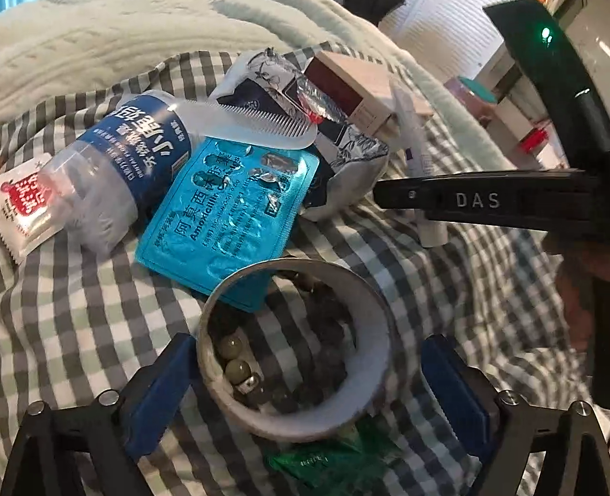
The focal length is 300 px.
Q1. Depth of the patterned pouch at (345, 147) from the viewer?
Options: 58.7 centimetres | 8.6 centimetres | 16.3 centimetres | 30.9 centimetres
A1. 16.3 centimetres

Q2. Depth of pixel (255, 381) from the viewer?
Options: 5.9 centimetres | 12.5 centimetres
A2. 12.5 centimetres

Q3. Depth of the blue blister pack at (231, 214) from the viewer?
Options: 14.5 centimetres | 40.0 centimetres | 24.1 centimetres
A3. 14.5 centimetres

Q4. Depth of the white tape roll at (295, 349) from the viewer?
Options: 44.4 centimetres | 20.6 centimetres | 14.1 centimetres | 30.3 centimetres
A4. 14.1 centimetres

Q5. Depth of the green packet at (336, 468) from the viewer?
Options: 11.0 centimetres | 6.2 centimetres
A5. 11.0 centimetres

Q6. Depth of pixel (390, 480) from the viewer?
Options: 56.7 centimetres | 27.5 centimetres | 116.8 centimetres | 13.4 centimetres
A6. 13.4 centimetres

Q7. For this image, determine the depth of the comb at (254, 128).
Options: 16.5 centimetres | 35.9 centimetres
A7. 16.5 centimetres

